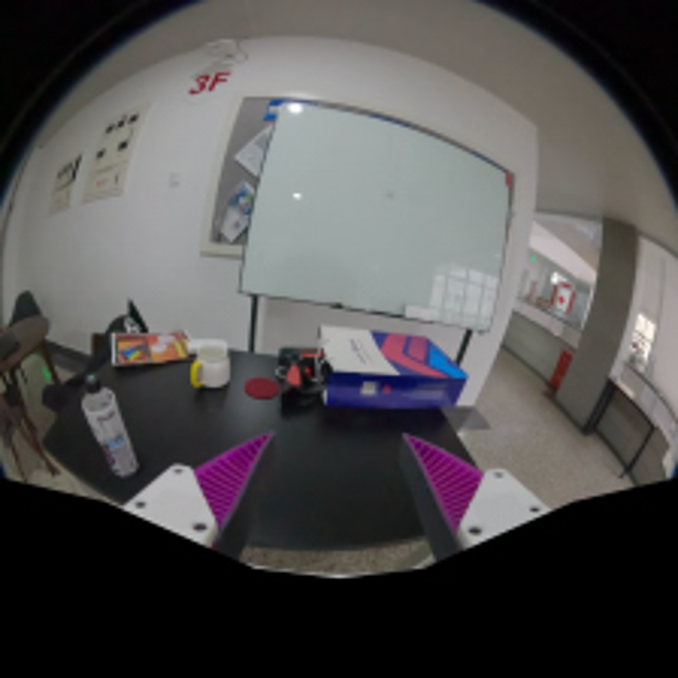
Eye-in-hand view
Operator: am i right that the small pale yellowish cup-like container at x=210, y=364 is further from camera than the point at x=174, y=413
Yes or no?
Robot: Yes
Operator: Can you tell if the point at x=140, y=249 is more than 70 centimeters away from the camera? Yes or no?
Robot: Yes
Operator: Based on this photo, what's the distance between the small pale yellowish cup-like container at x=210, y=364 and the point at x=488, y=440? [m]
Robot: 2.09
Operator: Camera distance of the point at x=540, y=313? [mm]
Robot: 3510
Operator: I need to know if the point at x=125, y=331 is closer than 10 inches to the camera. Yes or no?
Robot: No
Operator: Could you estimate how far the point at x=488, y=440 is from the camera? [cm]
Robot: 178
